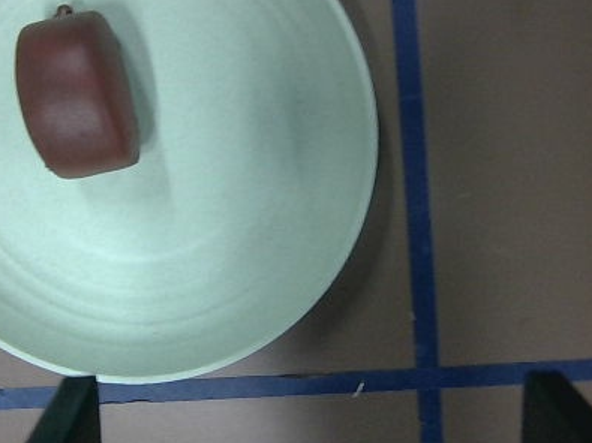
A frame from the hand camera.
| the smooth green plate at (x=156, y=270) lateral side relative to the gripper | Left |
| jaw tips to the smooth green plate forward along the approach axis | 14 cm |
